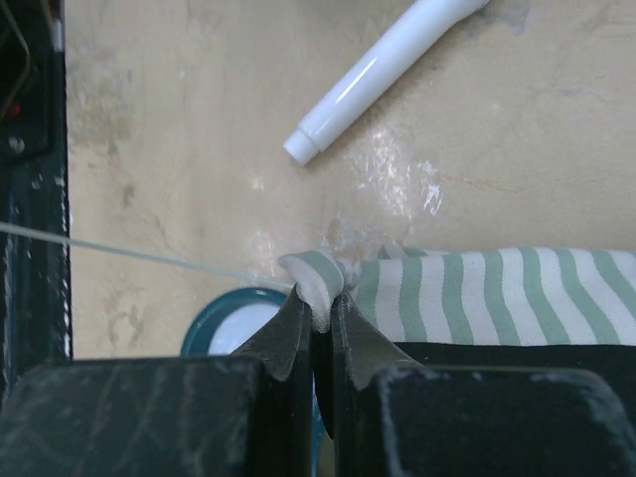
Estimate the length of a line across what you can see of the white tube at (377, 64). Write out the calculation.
Real size ≈ 3.2 cm
Edge pixels: (367, 52), (393, 82)
Apparent size = √((393 - 367)² + (82 - 52)²) = 40 px
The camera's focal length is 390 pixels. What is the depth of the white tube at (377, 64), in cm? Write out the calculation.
Distance = focal length × real size / apparent size = 390 × 3.2 / 40 = 31.2 cm
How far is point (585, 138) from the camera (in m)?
0.293
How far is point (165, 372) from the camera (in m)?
0.034
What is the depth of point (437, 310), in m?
0.266
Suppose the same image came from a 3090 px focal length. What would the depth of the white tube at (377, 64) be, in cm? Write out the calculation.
Distance = focal length × real size / apparent size = 3090 × 3.2 / 40 = 247.2 cm
